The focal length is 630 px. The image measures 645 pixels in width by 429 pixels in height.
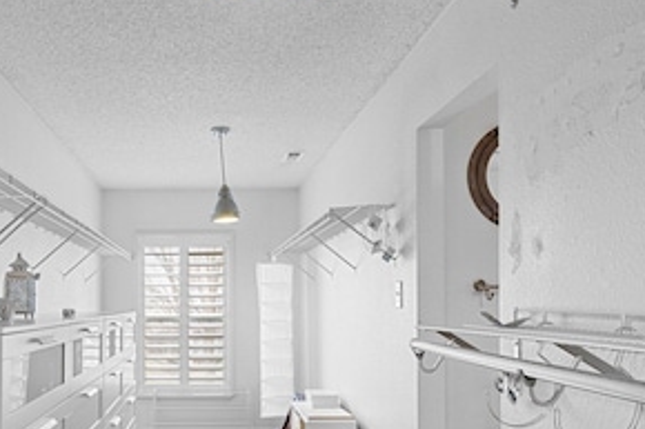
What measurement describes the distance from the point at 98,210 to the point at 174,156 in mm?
1537

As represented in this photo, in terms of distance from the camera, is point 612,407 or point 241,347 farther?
point 241,347

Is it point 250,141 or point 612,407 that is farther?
point 250,141

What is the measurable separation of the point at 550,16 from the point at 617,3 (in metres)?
0.31

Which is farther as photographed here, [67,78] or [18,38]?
[67,78]

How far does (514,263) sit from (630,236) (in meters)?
0.58

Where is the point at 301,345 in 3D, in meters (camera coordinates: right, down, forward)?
(-0.24, 1.38, 6.54)

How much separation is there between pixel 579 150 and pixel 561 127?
12cm

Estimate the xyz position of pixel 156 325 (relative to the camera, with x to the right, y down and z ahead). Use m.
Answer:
(-1.75, 1.17, 6.34)

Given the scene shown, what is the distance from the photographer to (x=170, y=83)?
3.53 meters

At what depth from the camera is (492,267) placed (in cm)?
332

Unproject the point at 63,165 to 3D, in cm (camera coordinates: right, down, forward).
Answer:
(-198, -38, 459)

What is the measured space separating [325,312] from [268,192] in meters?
1.78

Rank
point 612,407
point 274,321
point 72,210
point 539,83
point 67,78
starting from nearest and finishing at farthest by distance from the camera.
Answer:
1. point 612,407
2. point 539,83
3. point 67,78
4. point 72,210
5. point 274,321

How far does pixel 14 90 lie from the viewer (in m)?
3.37

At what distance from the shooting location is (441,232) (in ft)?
10.6

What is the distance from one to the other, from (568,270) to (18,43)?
2.47m

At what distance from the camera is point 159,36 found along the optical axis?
2928 millimetres

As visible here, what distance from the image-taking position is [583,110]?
187cm

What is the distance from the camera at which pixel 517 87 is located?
2.26m

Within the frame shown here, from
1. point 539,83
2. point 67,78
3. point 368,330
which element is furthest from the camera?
point 368,330

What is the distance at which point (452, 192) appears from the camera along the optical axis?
3306 millimetres

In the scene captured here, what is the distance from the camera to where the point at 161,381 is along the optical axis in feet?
20.6
